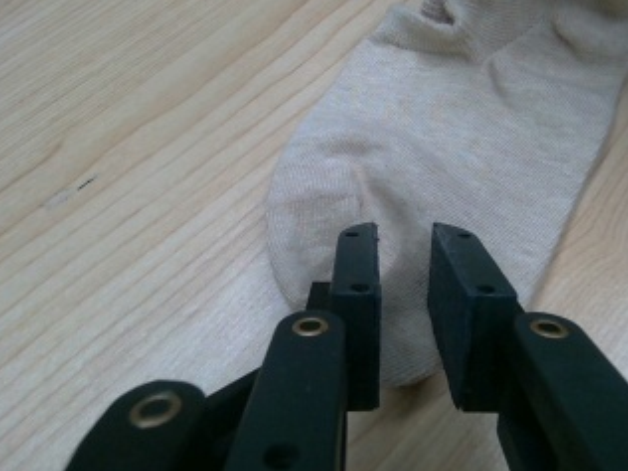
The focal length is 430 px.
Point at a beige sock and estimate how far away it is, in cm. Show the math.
Position in the image: (458, 126)
Edge pixels: (323, 98), (569, 213)
Size in pixels = sqrt((569 - 323)^2 + (213 - 98)^2) = 272 px
True size ≈ 8.0 cm
Distance = focal length * true size / size in pixels = 430 * 8.0 / 272 = 12.6 cm
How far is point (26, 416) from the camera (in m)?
0.106
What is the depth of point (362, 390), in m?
0.075
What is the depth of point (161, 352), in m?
0.112
